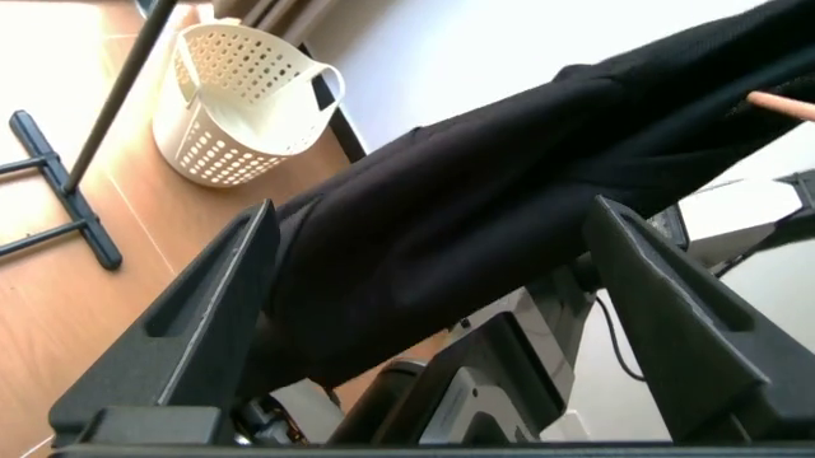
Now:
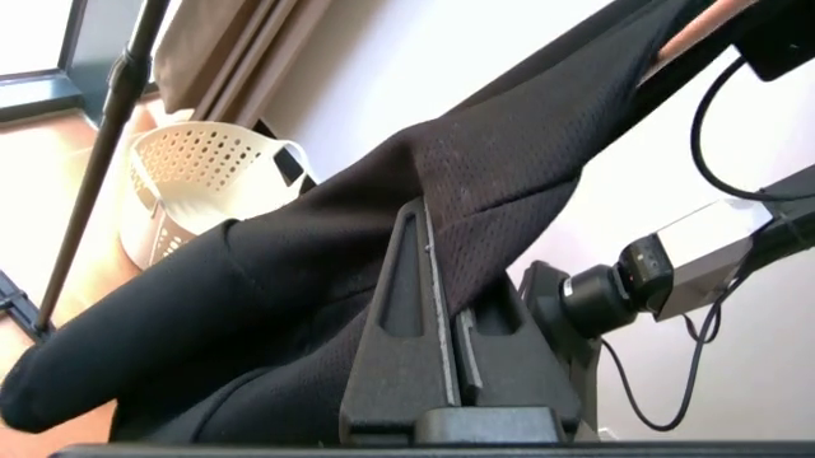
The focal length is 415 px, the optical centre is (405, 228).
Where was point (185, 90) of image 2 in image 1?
[234, 1]
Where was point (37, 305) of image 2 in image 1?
[68, 169]
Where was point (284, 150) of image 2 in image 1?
[320, 77]
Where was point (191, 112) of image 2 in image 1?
[238, 22]
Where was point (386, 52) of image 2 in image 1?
out of view
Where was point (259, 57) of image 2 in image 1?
out of view
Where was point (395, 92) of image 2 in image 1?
[443, 38]
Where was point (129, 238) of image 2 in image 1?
[160, 126]
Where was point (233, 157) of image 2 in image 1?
[272, 71]
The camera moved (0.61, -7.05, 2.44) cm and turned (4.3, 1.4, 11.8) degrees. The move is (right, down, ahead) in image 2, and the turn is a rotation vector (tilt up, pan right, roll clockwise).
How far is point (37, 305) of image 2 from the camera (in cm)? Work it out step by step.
In image 1: (68, 169)
Lens distortion: small
Without the rotation = (68, 169) rotated by (-4.3, -1.4, -11.8) degrees = (50, 272)
Shift in y = 272 - 305 = -33 px
Pixels from centre = 272 - 228 = 44 px
Depth = (focal length * move down - pixels from centre * move ahead) / shift = (415 * (-7.05) - 44 * 2.44) / (-33) = (-2925.75 - 107.36) / (-33) = -3033.11 / (-33) = 91.9 cm
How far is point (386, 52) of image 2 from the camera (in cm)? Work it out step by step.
In image 1: out of view, so can't triangulate
Estimated depth: about 119.7 cm
